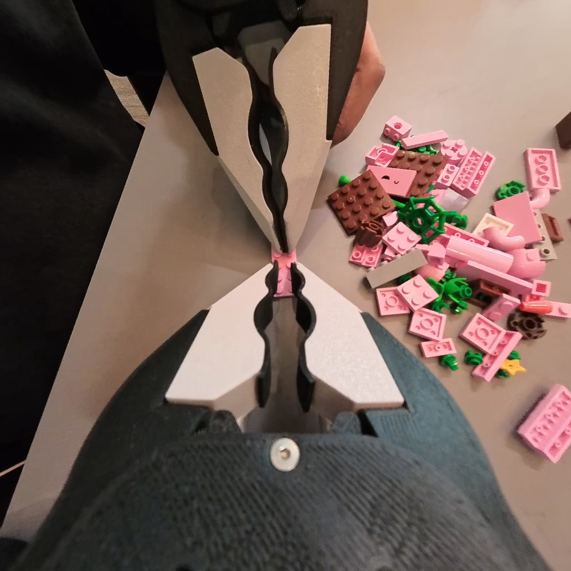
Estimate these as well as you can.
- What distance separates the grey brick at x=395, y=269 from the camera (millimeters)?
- 139 mm from the camera.
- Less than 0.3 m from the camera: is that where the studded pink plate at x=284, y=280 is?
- Yep
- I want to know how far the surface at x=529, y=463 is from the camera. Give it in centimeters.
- About 11.8 cm.
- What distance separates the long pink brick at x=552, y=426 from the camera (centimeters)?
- I'd say 11.6 cm.
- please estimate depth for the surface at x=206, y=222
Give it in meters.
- Maybe 0.176 m.
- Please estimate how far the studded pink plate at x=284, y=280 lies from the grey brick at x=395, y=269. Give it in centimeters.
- It comes to 6.6 cm.
